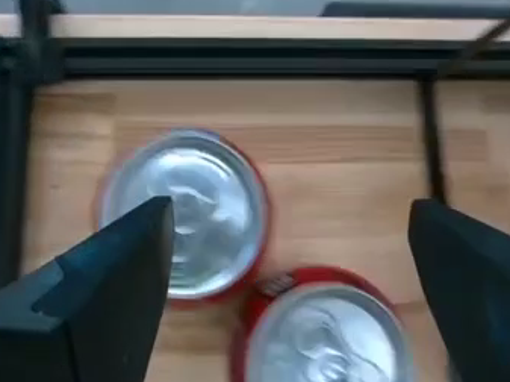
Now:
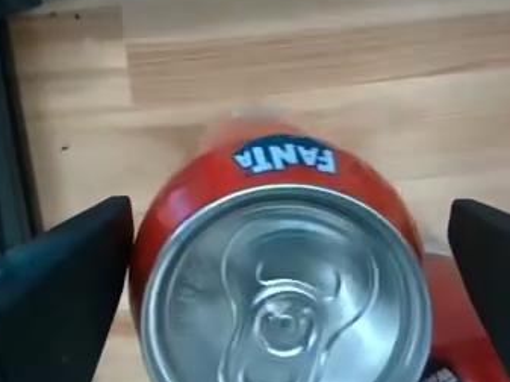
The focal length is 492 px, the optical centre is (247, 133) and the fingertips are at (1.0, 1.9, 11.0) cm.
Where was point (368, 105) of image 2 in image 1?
[277, 180]
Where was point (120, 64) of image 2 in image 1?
[107, 132]
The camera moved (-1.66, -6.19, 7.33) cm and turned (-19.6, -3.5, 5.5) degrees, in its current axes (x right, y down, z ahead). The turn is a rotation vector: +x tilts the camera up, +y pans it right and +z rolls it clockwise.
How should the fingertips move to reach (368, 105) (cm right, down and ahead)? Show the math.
Match in image 1: (277, 180)
Lens distortion: small
With the camera's turn undone = (277, 180) rotated by (19.6, 3.5, -5.5) degrees = (305, 4)
Disparity in y = 4 - 105 = -101 px
Pixels from centre = 4 - 133 = -129 px
Depth = (focal length * move down - pixels from centre * move ahead) / disparity = (492 * (-6.19) - (-129) * 7.33) / (-101) = (-3045.48 - (-945.57)) / (-101) = -2099.91 / (-101) = 20.8 cm
Right of the camera = (x - centre x) * depth / focal length = (368 - 247) * 20.8 / 492 = 5.1 cm
Down from the camera = (y - centre y) * depth / focal length = (105 - 133) * 20.8 / 492 = -1.2 cm
From the fingertips = (right, down, depth) - fingertips = (5.1, -1.2, 20.8) - (1.0, 1.9, 11.0) = (4.1, -3.1, 9.8) cm
Would closing now pinch that exact spot? no
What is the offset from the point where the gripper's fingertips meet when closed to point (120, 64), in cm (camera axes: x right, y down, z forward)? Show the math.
Match in image 1: (107, 132)
Lens distortion: small
With the camera's turn undone = (107, 132) rotated by (19.6, 3.5, -5.5) degrees = (124, -29)
Disparity in y = -29 - 64 = -93 px
Pixels from centre = -29 - 133 = -162 px
Depth = (focal length * move down - pixels from centre * move ahead) / disparity = (492 * (-6.19) - (-162) * 7.33) / (-93) = (-3045.48 - (-1187.46)) / (-93) = -1858.02 / (-93) = 20.0 cm
Right of the camera = (x - centre x) * depth / focal length = (120 - 247) * 20.0 / 492 = -5.2 cm
Down from the camera = (y - centre y) * depth / focal length = (64 - 133) * 20.0 / 492 = -2.8 cm
From the fingertips = (right, down, depth) - fingertips = (-5.2, -2.8, 20.0) - (1.0, 1.9, 11.0) = (-6.2, -4.7, 9.0) cm
Would closing now pinch that exact spot? no
